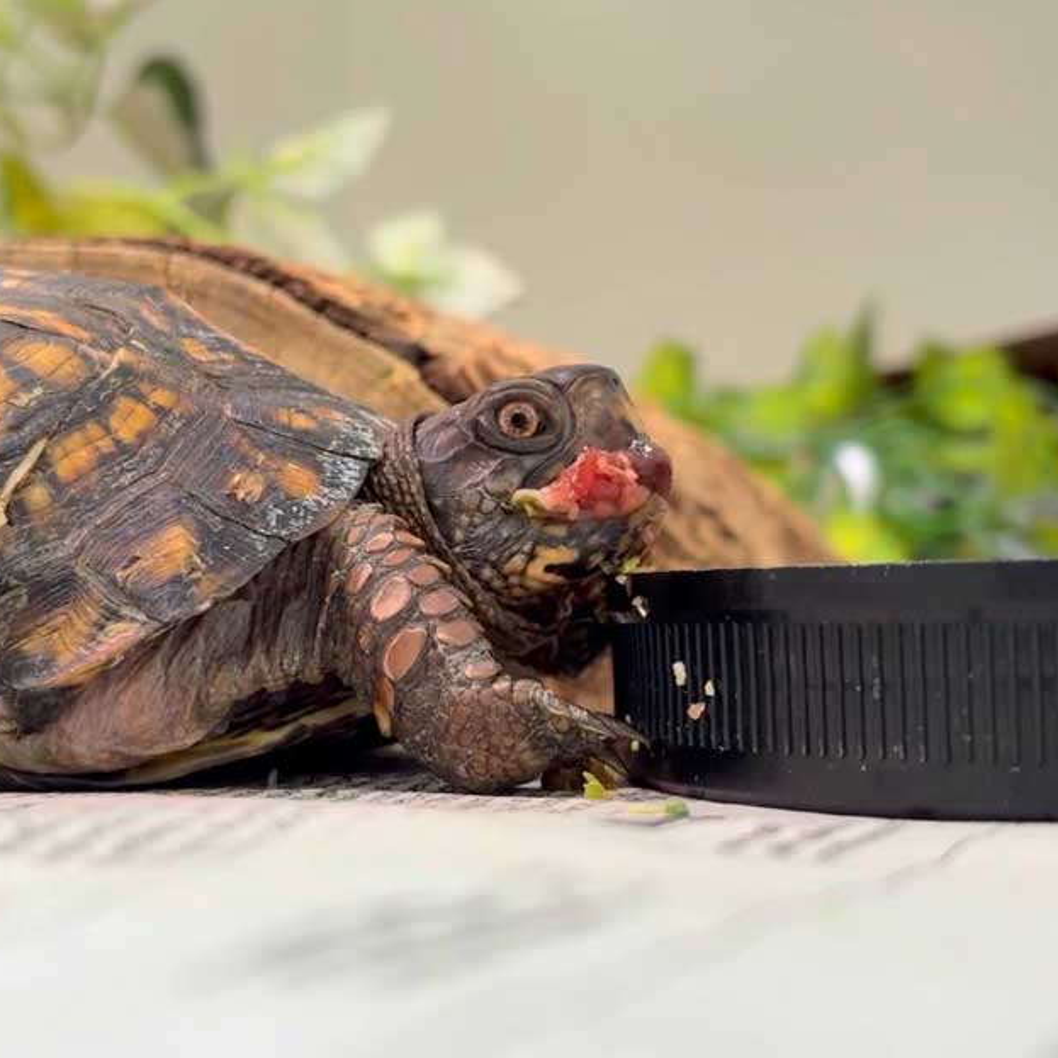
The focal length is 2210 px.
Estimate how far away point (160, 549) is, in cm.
18.1
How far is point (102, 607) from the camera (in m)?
0.180
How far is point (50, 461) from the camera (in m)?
0.183
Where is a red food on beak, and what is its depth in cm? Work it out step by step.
Location: (602, 484)
Endpoints: (520, 501), (669, 467)
Span in pixels = √((669 - 520)² + (501 - 467)²) = 153 px
Real span ≈ 1.3 cm
Depth = focal length × real span / span in pixels = 2210 × 1.3 / 153 = 18.8 cm
